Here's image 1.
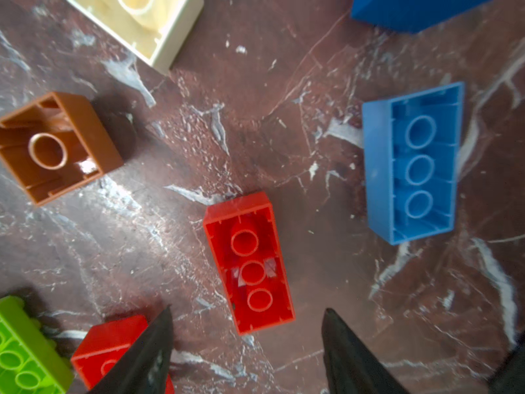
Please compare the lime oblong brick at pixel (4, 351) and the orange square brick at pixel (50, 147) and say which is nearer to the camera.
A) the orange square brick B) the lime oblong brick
A) the orange square brick
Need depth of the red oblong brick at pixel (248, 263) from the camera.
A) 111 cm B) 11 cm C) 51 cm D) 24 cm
B) 11 cm
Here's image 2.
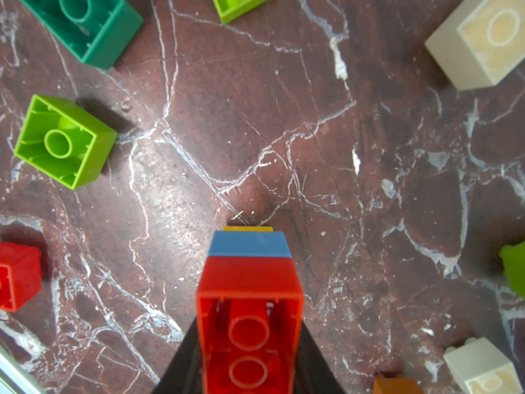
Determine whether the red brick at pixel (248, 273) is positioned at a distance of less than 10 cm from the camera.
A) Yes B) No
A) Yes
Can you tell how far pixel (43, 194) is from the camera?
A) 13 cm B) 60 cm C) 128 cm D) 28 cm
A) 13 cm
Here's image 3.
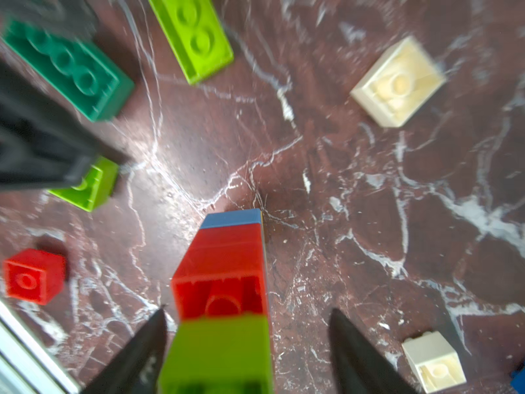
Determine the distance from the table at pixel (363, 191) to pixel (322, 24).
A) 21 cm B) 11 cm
B) 11 cm
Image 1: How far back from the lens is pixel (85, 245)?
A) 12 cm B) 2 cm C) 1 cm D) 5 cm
A) 12 cm
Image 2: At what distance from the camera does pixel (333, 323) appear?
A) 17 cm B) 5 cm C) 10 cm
A) 17 cm
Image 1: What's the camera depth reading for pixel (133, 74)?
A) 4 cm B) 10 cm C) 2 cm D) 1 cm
B) 10 cm
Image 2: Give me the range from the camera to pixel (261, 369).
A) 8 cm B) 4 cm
A) 8 cm
